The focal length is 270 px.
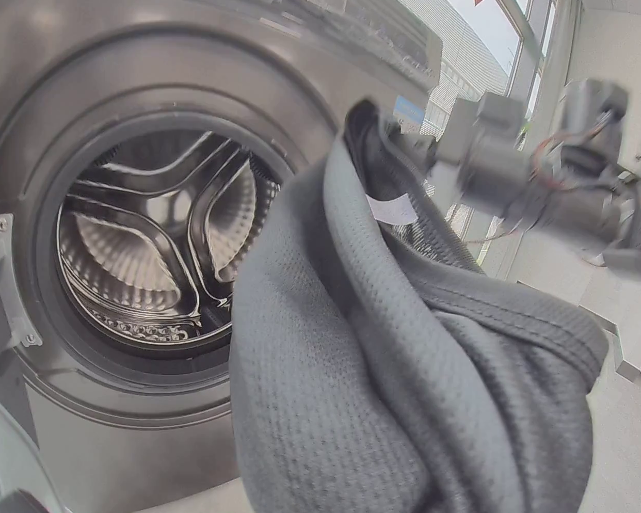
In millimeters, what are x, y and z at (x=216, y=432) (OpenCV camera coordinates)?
(-173, 264, 364)

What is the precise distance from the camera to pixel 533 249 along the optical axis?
1.752 metres

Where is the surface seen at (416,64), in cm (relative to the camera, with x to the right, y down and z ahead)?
(11.5, -26.2, 30.5)

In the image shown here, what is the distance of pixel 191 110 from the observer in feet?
0.736

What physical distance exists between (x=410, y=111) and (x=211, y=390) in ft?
1.550

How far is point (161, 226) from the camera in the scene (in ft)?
1.624

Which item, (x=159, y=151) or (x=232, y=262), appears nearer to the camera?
(x=159, y=151)

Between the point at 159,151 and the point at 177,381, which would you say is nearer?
the point at 177,381

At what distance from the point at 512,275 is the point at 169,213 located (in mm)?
2354

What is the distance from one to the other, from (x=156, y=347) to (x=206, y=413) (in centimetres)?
11.5

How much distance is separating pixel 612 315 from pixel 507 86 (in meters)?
2.074

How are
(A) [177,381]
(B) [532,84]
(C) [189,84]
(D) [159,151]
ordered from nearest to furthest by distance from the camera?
(C) [189,84], (A) [177,381], (D) [159,151], (B) [532,84]

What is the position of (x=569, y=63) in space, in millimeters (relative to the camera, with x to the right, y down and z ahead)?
(1893, -1683, 1322)

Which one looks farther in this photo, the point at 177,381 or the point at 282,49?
the point at 177,381

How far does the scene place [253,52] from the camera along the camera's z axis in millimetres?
225

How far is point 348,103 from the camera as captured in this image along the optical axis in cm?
29.3

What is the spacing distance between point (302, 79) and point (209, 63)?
9.3cm

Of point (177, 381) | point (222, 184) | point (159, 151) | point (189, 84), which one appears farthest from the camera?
point (222, 184)

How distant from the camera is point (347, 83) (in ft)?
0.921

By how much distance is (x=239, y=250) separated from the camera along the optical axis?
2.068 ft

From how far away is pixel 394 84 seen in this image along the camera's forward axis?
30.8 centimetres

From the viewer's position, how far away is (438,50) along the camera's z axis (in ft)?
1.050

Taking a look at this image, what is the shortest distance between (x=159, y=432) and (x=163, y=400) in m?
0.059
